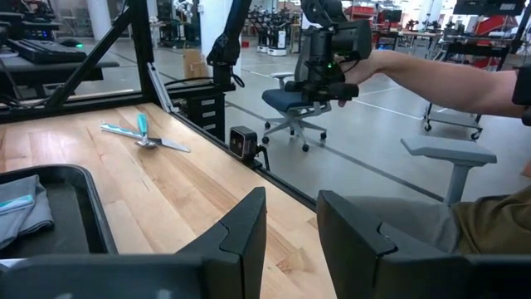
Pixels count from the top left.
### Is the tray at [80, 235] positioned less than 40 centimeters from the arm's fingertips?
Yes

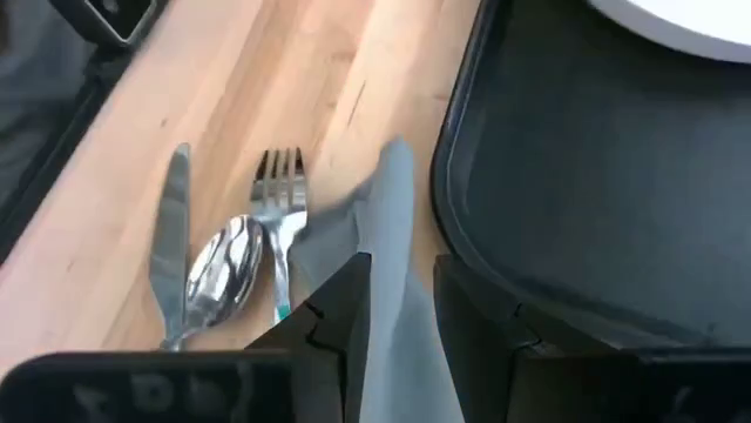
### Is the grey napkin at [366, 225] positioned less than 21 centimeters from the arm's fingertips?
Yes

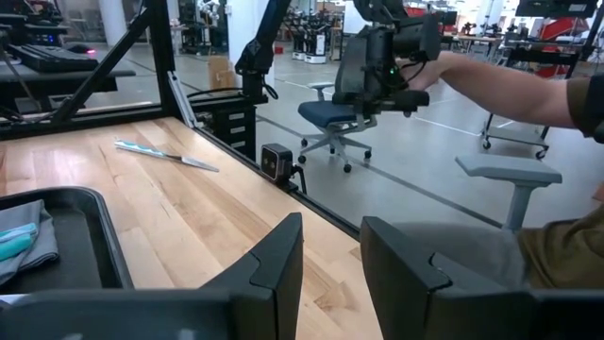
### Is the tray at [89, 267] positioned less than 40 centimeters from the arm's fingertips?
Yes

